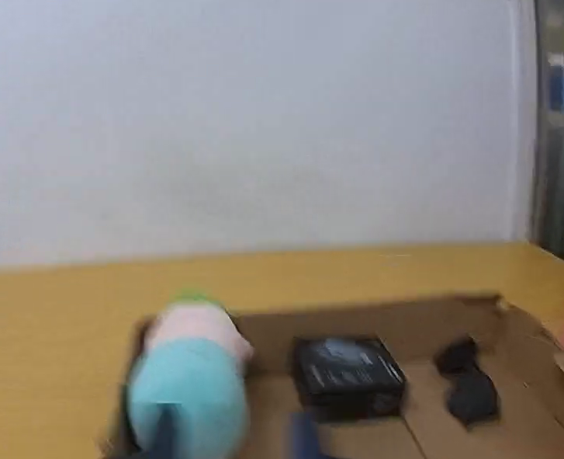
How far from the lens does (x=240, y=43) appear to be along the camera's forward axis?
33.78 inches

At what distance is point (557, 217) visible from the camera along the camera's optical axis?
1.030m

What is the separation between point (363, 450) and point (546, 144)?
92.4 cm

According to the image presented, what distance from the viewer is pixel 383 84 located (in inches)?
36.49

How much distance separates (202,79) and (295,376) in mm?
604

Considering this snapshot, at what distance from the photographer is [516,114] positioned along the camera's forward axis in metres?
0.996

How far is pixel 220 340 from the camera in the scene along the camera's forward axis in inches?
15.82

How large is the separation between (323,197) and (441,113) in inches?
12.55

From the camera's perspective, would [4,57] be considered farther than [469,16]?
No

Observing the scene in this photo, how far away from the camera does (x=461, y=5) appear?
0.907 meters

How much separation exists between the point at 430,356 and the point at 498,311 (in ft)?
0.348

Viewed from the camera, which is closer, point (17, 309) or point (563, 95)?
point (17, 309)

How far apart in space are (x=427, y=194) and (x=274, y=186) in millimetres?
338

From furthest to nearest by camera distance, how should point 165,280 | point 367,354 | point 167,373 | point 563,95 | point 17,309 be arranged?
point 563,95, point 165,280, point 17,309, point 367,354, point 167,373

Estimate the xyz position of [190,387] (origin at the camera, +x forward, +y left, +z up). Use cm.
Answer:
(32.9, 6.6, -11.5)

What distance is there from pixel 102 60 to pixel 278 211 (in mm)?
459

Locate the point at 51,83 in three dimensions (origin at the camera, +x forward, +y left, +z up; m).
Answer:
(0.808, 0.431, 0.293)

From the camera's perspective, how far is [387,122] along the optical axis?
37.40 inches

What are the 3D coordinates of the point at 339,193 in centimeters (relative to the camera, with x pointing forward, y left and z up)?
(97.4, -11.8, 7.4)

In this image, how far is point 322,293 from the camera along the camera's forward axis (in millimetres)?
756

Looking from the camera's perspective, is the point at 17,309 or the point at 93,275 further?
the point at 93,275

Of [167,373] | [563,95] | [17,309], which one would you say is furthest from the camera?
[563,95]

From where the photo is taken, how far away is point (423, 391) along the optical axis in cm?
47.8
